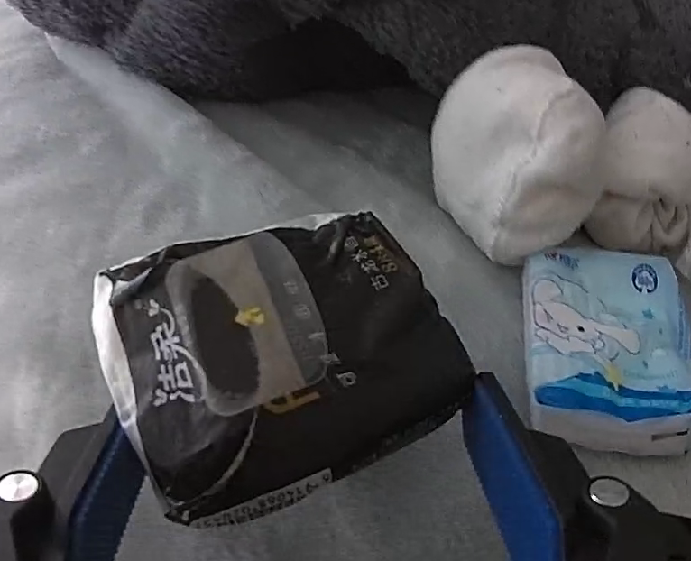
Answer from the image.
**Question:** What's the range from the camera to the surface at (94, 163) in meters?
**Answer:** 0.202

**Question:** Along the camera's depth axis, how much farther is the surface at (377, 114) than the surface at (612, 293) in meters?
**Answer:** 0.083

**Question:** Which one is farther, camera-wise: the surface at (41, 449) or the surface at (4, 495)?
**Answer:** surface at (41, 449)

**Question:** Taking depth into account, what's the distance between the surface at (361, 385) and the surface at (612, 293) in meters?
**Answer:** 0.117

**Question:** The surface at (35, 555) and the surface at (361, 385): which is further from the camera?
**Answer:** surface at (361, 385)

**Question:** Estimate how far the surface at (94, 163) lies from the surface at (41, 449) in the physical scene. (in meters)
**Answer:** 0.122

